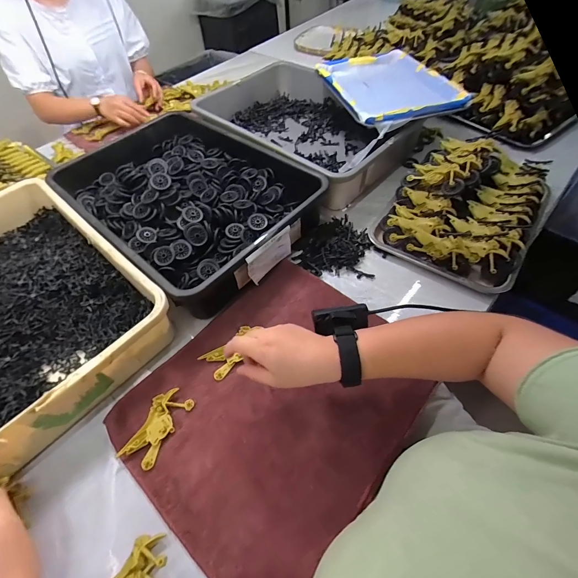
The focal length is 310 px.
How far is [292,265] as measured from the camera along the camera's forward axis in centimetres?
58.7

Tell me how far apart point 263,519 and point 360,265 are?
1.396ft

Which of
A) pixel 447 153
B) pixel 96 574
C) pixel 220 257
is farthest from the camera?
pixel 447 153

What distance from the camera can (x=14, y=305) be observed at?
50.9cm

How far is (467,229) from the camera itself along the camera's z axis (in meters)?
0.579

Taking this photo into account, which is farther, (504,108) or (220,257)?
(504,108)

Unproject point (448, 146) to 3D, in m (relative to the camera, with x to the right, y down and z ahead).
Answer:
(0.330, -0.294, 0.647)

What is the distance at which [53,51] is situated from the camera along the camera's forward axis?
3.119ft

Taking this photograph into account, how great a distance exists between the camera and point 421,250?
0.566m

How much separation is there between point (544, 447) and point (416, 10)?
136.6cm

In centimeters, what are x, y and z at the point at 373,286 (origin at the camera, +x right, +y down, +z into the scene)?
(15.3, -0.5, 57.0)

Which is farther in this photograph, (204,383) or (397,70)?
(397,70)

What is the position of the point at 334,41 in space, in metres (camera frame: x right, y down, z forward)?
(0.147, -0.799, 1.009)

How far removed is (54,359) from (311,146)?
0.727 metres

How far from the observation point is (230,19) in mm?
2064

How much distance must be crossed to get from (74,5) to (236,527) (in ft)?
4.541

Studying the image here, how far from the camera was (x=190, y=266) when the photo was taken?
1.870ft

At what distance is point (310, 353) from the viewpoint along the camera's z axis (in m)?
0.356

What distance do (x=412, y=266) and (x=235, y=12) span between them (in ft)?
7.660

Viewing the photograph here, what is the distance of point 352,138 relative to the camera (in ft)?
2.757

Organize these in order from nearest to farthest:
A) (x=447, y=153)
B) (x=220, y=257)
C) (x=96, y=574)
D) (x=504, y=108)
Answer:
(x=96, y=574)
(x=220, y=257)
(x=447, y=153)
(x=504, y=108)

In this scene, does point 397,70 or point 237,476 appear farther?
point 397,70

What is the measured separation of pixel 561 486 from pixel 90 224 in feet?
2.240
